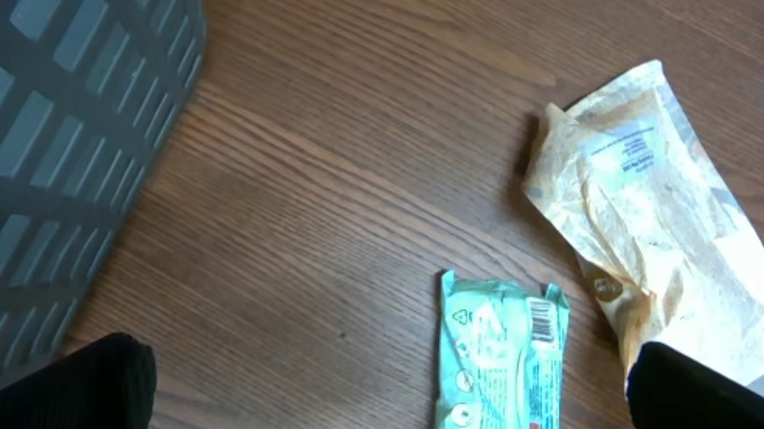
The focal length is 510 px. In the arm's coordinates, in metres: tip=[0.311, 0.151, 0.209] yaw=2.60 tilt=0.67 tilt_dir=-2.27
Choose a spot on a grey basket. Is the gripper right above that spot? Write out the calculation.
Grey basket: pixel (47, 30)
Going straight down, the gripper lands at: (339, 313)
Error right in the image ≈ -0.091 m
Error up in the image ≈ 0.085 m
Image right, in the arm's axes = (cos(yaw), sin(yaw)) = (cos(2.60), sin(2.60)) = (-0.857, 0.516)
Image up, in the arm's axes = (-sin(yaw), cos(yaw)) = (-0.516, -0.857)
Move = error right × image right + error up × image up = -0.091 × (-0.857, 0.516) + 0.085 × (-0.516, -0.857) = (0.034, -0.120) m
Goal = tip + move = (0.311, 0.151) + (0.034, -0.120) = (0.345, 0.031) m
Distance to move = √(0.034² + (-0.120)²) = 0.125 m
Lined up (within 0.02 m)? 0.125 ≥ 0.02, so no
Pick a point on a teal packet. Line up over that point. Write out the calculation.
Teal packet: pixel (502, 334)
Going straight down, the gripper lands at: (339, 313)
Error right in the image ≈ 0.094 m
Error up in the image ≈ -0.011 m
Image right, in the arm's axes = (cos(yaw), sin(yaw)) = (cos(2.60), sin(2.60)) = (-0.857, 0.516)
Image up, in the arm's axes = (-sin(yaw), cos(yaw)) = (-0.516, -0.857)
Move = error right × image right + error up × image up = 0.094 × (-0.857, 0.516) + (-0.011) × (-0.516, -0.857) = (-0.075, 0.058) m
Goal = tip + move = (0.311, 0.151) + (-0.075, 0.058) = (0.236, 0.209) m
Distance to move = √((-0.075)² + 0.058²) = 0.095 m
Lined up to begin with (within 0.02 m)? 0.095 ≥ 0.02, so no
